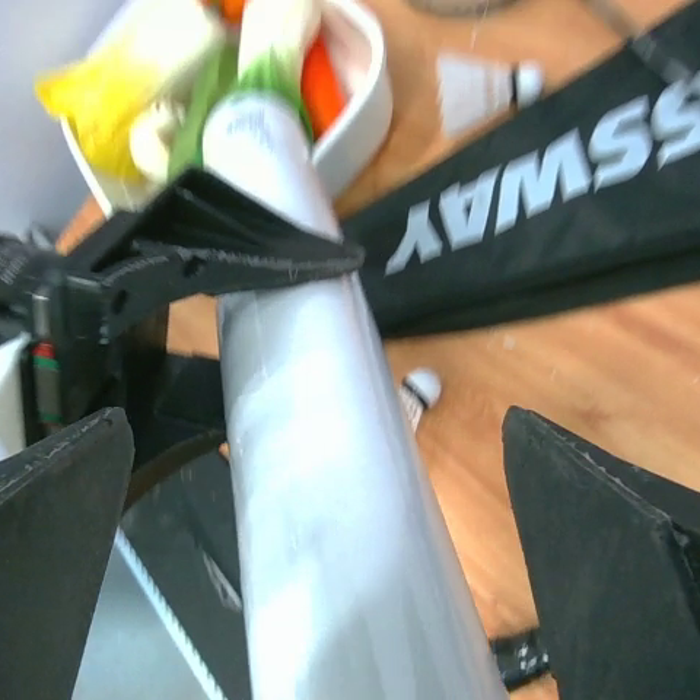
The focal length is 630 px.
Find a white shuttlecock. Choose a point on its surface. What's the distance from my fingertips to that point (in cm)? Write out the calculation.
Where the fingertips would meet: pixel (292, 422), depth ≈ 14.9 cm
White shuttlecock: pixel (484, 86), depth ≈ 46.3 cm
Ahead = object depth − fingertip depth = 46.3 − 14.9 = 31.4 cm
Right of the fingertips ≈ 13.1 cm
Down from the fingertips ≈ -21.1 cm
Total distance = √(ahead² + right² + down²) = √(31.4² + 13.1² + (-21.1)²) = 40.0 cm
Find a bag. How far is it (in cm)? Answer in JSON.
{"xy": [626, 207], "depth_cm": 40.8}
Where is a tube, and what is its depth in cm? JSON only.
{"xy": [363, 627], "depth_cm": 15.7}
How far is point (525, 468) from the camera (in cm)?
13.1
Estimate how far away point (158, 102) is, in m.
0.632
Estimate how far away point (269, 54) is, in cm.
52.2
